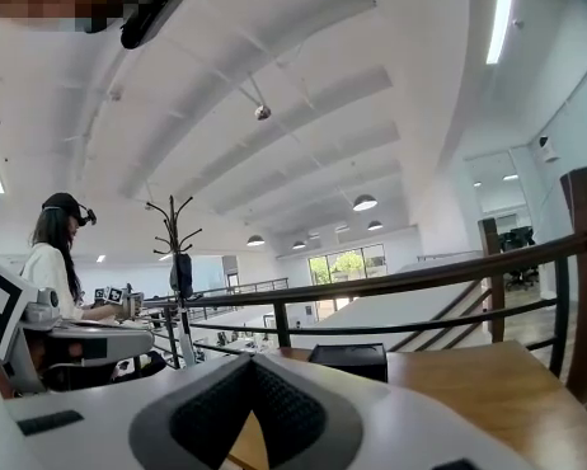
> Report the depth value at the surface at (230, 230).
609 cm
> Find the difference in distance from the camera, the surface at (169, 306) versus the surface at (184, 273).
58 cm
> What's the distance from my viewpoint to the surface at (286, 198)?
620 cm
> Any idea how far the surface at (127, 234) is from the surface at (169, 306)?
432 cm
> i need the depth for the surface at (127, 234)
418 cm
